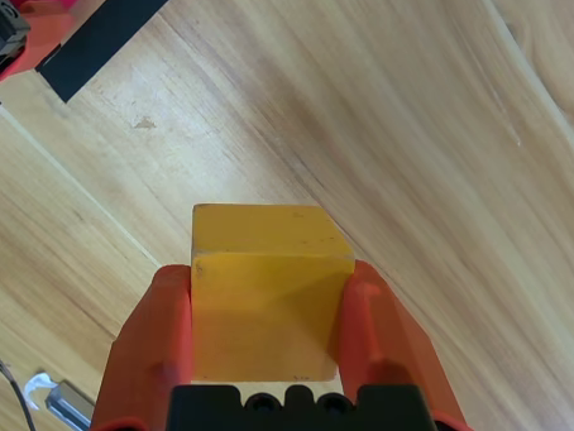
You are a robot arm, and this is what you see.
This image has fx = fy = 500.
<question>Give me the depth of the yellow cube at x=261, y=290. A rough figure will do. Don't use digits.</question>
<answer>five inches</answer>
<question>camera to the spot at x=479, y=92 distance pls
A rough figure will do. Don't use digits.</question>
<answer>ten inches</answer>
<question>If you measured from the camera, would the spot at x=457, y=133 or the spot at x=505, y=352 be closer?</question>
<answer>the spot at x=457, y=133</answer>
<question>From the viewpoint of this shot, is the spot at x=511, y=271 under 5 inches away? Write 1 for yes and 0 for no.</question>
<answer>0</answer>
<question>how far is the spot at x=457, y=133 from the yellow cube at x=261, y=290 in real life
A rough figure will do. Don't use digits.</question>
<answer>seven inches</answer>
<question>Depth reading at the spot at x=60, y=283? A rough figure will do. Don't use digits.</question>
<answer>twelve inches</answer>
<question>Guess how far the spot at x=15, y=248 is from the lens. A rough figure will do. Don't use digits.</question>
<answer>eleven inches</answer>
<question>camera to the spot at x=455, y=341 distance pls
A rough figure will do. Don't use digits.</question>
<answer>twelve inches</answer>
